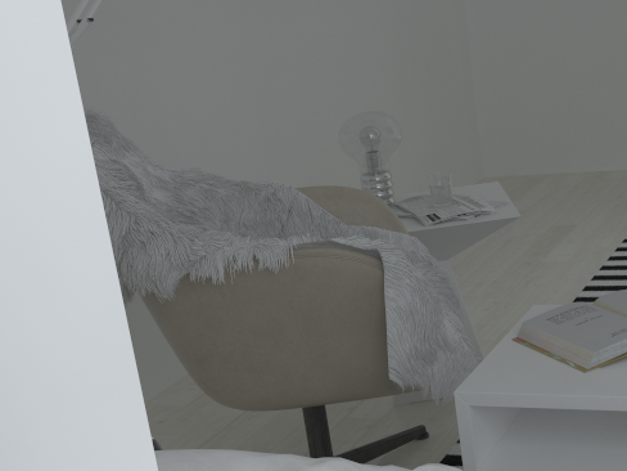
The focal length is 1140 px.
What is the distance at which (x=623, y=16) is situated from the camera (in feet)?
18.8

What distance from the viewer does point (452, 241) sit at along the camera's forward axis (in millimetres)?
3047

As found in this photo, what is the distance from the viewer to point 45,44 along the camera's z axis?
322 mm

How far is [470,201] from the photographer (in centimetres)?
312

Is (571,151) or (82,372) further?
(571,151)

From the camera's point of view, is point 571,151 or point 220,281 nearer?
point 220,281

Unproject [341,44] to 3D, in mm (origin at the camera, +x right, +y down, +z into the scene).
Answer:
(118, -794, 4800)

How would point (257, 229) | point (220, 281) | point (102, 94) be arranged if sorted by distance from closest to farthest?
point (220, 281)
point (257, 229)
point (102, 94)

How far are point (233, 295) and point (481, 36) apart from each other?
4135 mm

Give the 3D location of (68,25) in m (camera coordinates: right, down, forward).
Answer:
(-0.42, -0.36, 2.04)

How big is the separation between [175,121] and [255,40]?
612 millimetres

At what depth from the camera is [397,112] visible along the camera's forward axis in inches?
208

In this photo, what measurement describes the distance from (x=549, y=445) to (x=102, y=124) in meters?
1.25

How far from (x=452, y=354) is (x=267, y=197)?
73 cm

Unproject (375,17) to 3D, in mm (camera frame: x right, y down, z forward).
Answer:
(280, -966, 5109)

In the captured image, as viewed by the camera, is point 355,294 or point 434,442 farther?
point 434,442

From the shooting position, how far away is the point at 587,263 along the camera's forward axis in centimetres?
430

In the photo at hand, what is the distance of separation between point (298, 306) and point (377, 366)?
8.7 inches

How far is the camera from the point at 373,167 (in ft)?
10.7

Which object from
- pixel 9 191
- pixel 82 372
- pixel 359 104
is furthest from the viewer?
pixel 359 104

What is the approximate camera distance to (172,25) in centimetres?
375

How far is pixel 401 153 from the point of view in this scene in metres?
5.31
